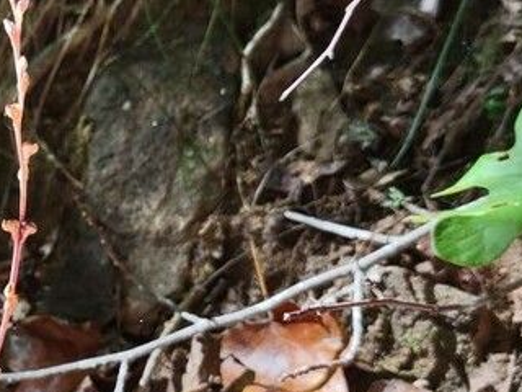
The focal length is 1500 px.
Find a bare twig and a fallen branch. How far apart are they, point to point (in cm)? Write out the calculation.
Bare twig: at (336, 227), depth ≈ 48.9 cm
Fallen branch: at (214, 322), depth ≈ 47.0 cm
Offset in the image plane ≈ 5.1 cm
Depth offset = 48.9 − 47.0 = 1.9 cm
Distance = √(offset in the image plane² + depth offset²) = √(5.1² + 1.9²) = 5.4 cm
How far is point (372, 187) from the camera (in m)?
0.506
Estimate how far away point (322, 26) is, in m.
0.543
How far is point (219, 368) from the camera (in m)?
0.486
